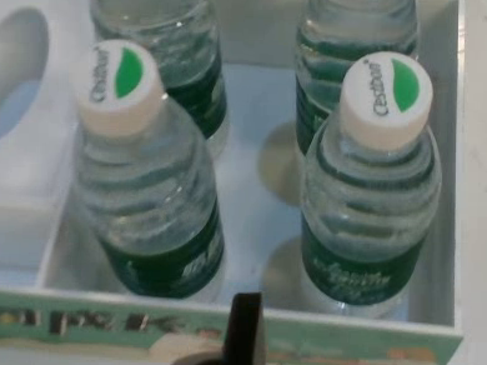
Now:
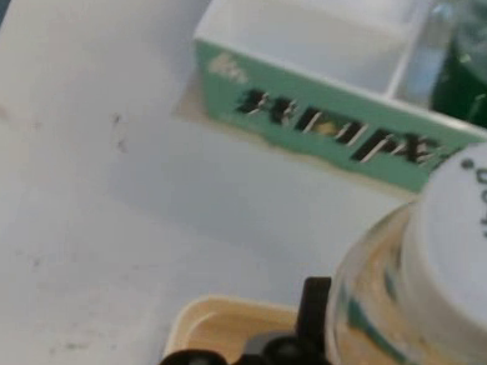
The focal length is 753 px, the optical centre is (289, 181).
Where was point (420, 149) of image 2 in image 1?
[99, 319]
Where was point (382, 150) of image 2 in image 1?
[70, 324]
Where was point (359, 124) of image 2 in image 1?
[31, 311]
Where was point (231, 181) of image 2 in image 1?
out of view
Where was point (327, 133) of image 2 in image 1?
[11, 321]
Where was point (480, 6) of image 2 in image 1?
[80, 192]
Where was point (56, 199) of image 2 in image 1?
out of view
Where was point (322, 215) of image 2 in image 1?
out of view
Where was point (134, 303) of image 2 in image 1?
out of view
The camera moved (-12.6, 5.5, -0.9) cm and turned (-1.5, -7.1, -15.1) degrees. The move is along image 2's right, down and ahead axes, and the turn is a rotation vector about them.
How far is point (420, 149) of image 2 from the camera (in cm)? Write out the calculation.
Same point in image 1: (99, 319)
Lens distortion: small
Corrected for the turn = (99, 319) rotated by (1.5, 7.1, 15.1) degrees = (169, 255)
Shift in x = 169 − 420 = -251 px
Pixels from centre = 169 − 289 = -120 px
Depth = (focal length × move right − pixels from centre × move ahead) / shift = (753 × (-12.6) − (-120) × (-0.9)) / (-251) = (-9487.8 − 108) / (-251) = -9595.8 / (-251) = 38.2 cm
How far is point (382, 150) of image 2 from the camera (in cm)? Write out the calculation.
Same point in image 1: (70, 324)
Lens distortion: small
Corrected for the turn = (70, 324) rotated by (1.5, 7.1, 15.1) degrees = (142, 252)
Shift in x = 142 − 382 = -240 px
Pixels from centre = 142 − 289 = -147 px
Depth = (focal length × move right − pixels from centre × move ahead) / shift = (753 × (-12.6) − (-147) × (-0.9)) / (-240) = (-9487.8 − 132.3) / (-240) = -9620.1 / (-240) = 40.1 cm
